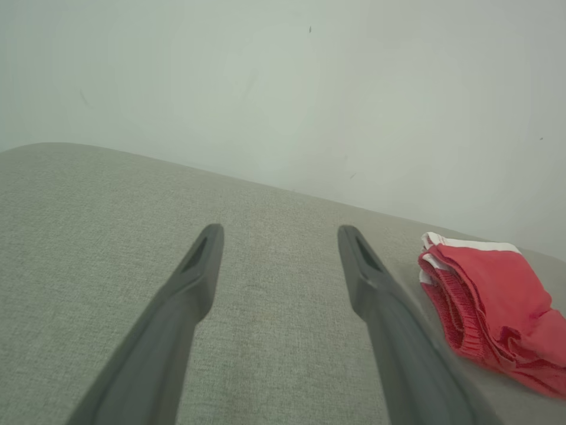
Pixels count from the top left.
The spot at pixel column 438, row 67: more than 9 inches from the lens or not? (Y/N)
Y

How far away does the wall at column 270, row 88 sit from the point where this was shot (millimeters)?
580 millimeters from the camera.

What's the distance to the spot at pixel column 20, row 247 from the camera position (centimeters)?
Estimated at 22.4 centimeters.

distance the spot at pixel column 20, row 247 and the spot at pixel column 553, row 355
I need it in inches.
17.6 inches

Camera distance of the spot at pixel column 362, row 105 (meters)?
About 0.606 meters from the camera.

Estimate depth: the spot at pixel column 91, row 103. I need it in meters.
About 0.570 meters from the camera.

